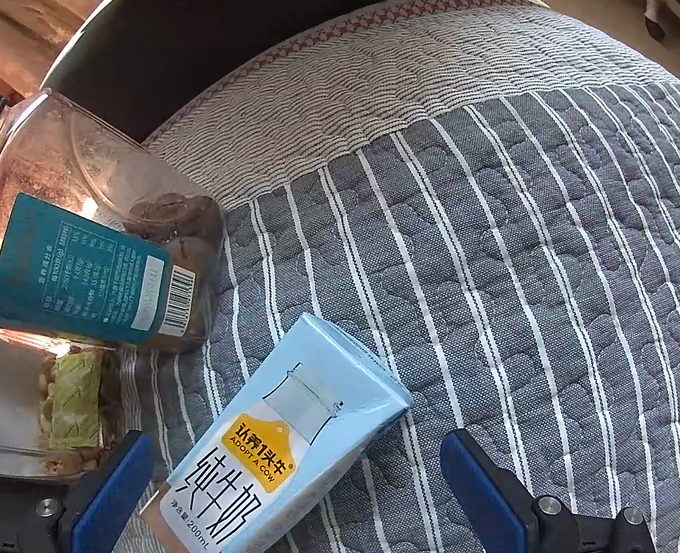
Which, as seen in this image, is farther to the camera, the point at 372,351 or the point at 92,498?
the point at 372,351

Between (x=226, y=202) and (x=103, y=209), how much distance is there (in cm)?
9.1

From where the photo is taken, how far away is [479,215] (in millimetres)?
145

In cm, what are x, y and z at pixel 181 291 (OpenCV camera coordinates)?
(-7.3, 0.5, 14.9)

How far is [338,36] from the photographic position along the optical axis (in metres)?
0.222

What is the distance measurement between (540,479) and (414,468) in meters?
0.056

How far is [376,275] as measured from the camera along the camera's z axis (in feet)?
0.493

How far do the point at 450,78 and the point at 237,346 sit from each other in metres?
0.190

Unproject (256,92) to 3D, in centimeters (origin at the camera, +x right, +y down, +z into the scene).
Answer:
(-5.4, -13.4, 21.9)

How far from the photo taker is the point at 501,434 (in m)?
0.119

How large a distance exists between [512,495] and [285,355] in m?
0.082

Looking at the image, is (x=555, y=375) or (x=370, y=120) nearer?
(x=555, y=375)

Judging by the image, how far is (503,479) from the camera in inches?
2.95

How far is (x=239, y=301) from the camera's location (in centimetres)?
17.0

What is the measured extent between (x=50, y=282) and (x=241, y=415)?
8.2 cm

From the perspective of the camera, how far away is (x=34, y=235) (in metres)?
0.079

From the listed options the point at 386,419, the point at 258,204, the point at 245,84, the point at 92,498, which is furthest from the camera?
the point at 245,84

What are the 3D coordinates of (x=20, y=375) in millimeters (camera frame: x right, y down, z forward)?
(-215, 57, 153)

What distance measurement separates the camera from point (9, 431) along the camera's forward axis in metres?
0.124

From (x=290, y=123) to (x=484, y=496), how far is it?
208 mm

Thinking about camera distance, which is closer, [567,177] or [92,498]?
[92,498]

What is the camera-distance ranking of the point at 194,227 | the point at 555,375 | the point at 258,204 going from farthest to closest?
the point at 258,204
the point at 194,227
the point at 555,375

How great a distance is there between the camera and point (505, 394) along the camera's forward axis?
0.123 metres
